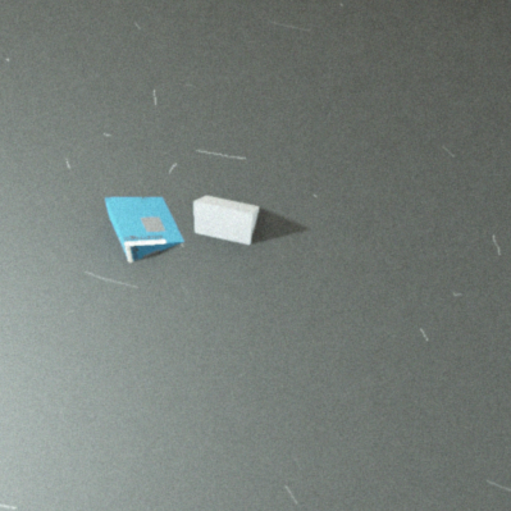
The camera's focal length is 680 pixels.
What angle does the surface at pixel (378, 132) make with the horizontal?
0 degrees.

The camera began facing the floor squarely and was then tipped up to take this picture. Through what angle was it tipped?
29 degrees.

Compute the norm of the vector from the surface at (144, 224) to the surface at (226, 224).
7.0 centimetres.

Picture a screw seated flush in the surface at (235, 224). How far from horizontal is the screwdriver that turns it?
0 degrees.

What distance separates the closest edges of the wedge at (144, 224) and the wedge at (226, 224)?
1.2 centimetres.

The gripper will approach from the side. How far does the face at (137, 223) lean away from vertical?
59 degrees.

